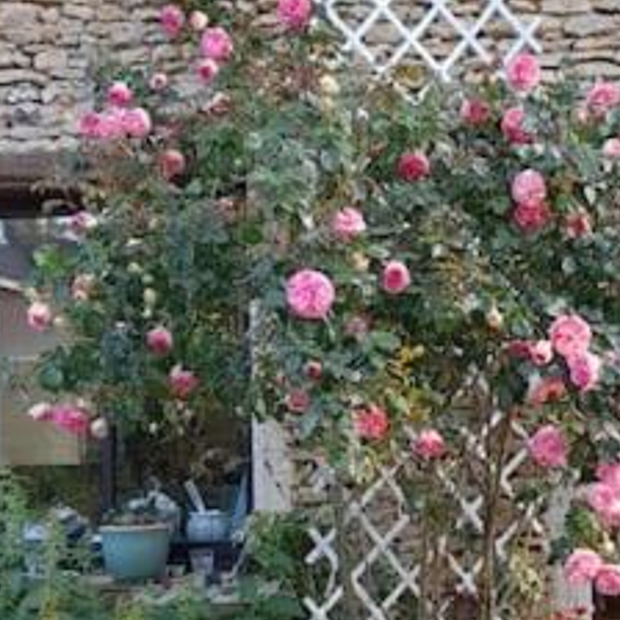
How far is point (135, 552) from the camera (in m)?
4.590
